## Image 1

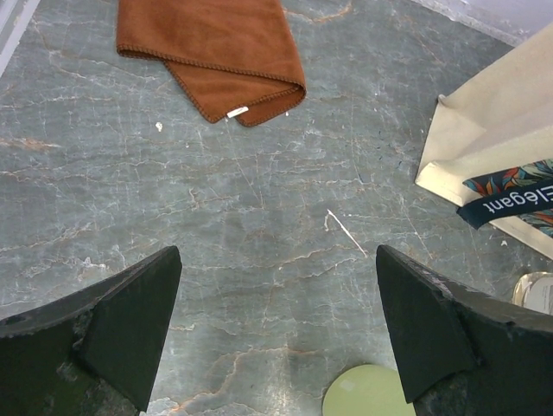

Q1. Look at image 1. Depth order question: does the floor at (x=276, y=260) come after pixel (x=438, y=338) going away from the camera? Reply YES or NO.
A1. YES

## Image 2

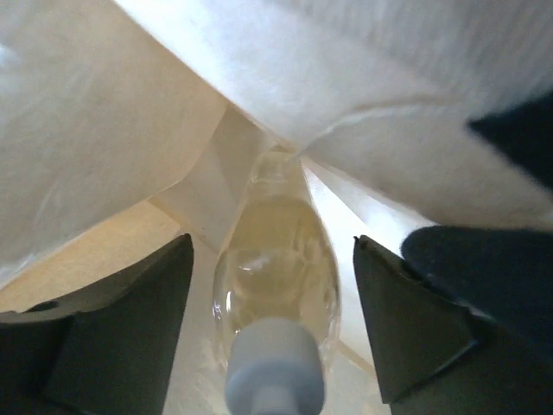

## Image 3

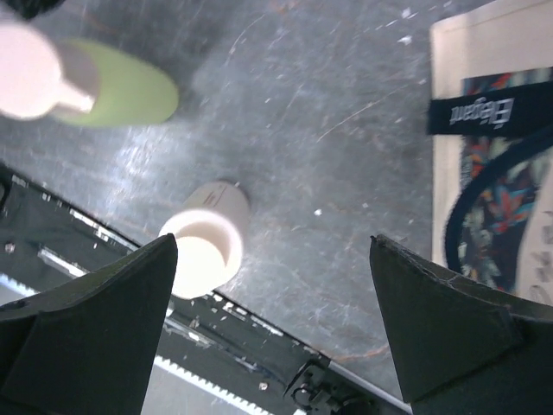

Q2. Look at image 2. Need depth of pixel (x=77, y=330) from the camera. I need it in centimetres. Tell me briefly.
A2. Depth: 6.5 centimetres.

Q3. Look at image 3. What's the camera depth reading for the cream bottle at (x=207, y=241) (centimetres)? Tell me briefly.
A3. Somewhere near 23.5 centimetres.

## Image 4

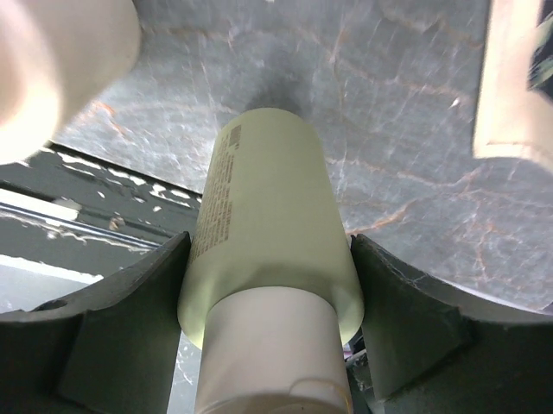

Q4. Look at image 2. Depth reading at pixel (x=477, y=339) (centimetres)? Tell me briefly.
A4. That's 5.7 centimetres.

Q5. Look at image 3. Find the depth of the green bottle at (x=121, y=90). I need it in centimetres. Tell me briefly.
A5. The camera is 23.4 centimetres from the green bottle at (x=121, y=90).

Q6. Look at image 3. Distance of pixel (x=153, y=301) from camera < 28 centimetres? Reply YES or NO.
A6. YES

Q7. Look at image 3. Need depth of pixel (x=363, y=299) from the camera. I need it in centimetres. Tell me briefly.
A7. Looks like 42.1 centimetres.

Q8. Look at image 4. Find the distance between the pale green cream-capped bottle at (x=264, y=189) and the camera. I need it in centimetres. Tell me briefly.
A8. Around 13.3 centimetres.

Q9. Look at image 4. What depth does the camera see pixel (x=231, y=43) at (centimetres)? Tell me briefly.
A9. 21.4 centimetres from the camera.

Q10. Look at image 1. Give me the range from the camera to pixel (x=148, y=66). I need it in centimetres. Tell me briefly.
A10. Estimated at 36.2 centimetres.

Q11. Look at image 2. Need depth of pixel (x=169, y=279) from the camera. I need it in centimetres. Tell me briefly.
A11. Its depth is about 11.8 centimetres.

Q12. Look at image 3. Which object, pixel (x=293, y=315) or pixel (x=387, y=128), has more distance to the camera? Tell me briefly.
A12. Pixel (x=293, y=315) is deeper.

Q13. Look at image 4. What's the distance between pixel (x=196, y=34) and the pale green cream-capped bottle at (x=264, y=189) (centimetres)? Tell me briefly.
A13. I get 13.4 centimetres.

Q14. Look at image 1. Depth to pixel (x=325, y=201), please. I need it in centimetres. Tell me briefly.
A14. 38.1 centimetres or so.

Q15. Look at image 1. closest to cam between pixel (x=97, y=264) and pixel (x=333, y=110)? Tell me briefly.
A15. I'd say pixel (x=97, y=264).

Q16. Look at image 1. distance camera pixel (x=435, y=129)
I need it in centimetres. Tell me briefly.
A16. Looks like 45.4 centimetres.

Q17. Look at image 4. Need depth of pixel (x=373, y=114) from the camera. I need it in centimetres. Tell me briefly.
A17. Pixel (x=373, y=114) sits about 25.1 centimetres away.

